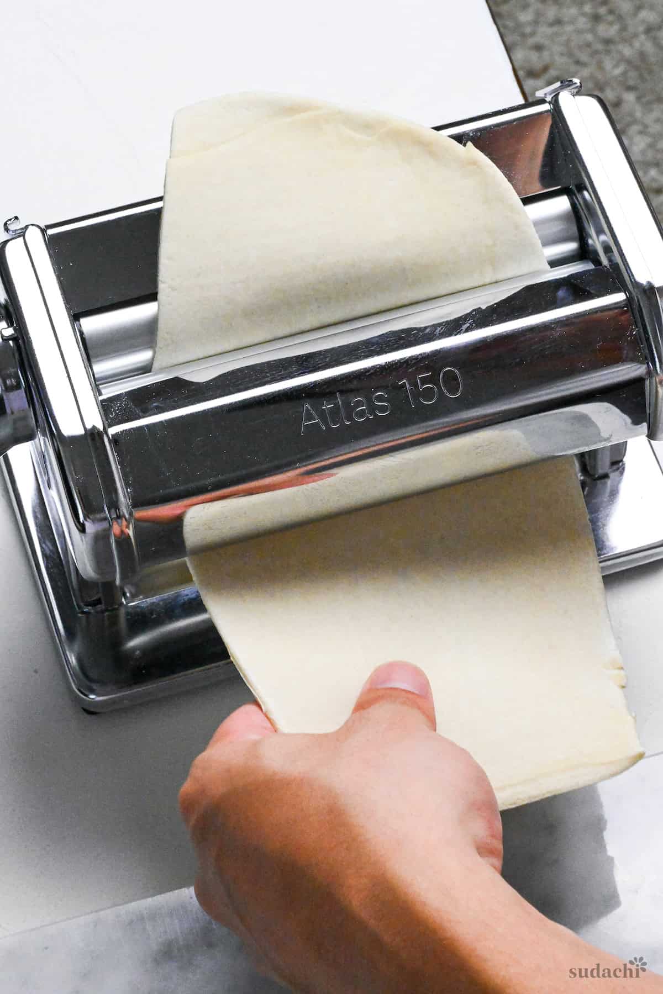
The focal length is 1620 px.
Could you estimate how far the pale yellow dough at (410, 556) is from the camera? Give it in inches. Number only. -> 20.0
